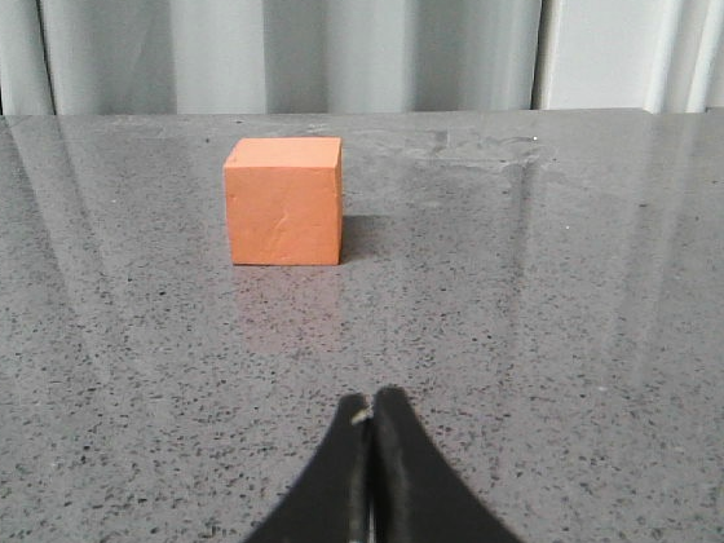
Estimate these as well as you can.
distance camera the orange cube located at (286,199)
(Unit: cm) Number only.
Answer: 34.8
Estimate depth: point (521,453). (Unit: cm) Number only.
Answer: 22.9
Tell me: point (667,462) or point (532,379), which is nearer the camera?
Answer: point (667,462)
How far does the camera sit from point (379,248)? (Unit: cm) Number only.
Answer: 38.8
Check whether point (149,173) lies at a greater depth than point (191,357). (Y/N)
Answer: Y
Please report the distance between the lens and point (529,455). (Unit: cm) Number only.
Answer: 22.8
